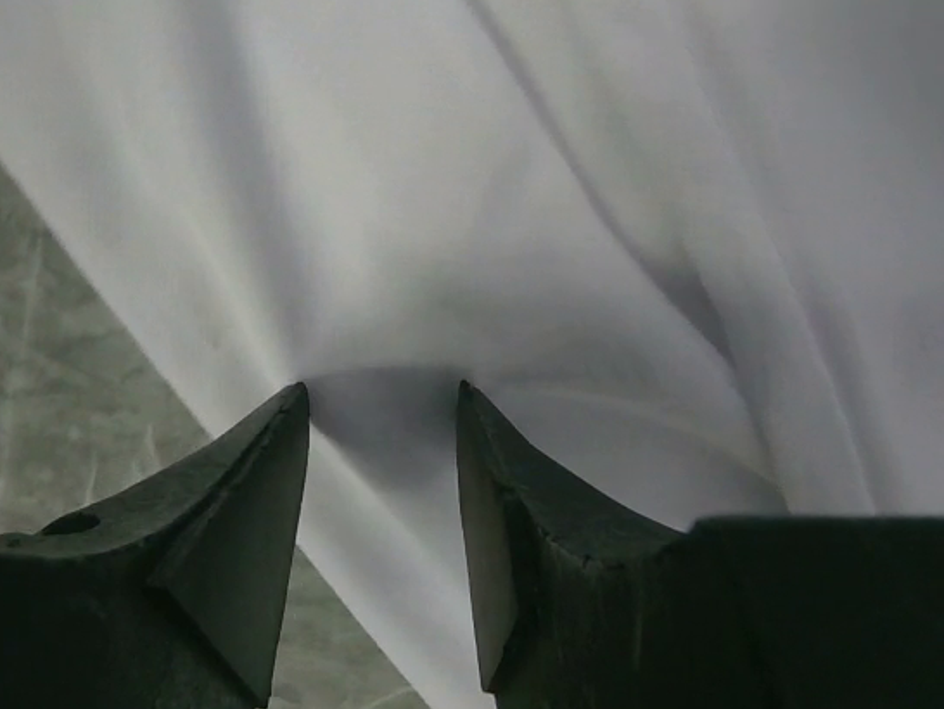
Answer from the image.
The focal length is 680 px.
How far would my fingertips travel in a straight line to get to the white fabric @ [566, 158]? Give it in cm. Use a full sentence.
From the fingertips, the distance to the white fabric comes to 6.4cm.
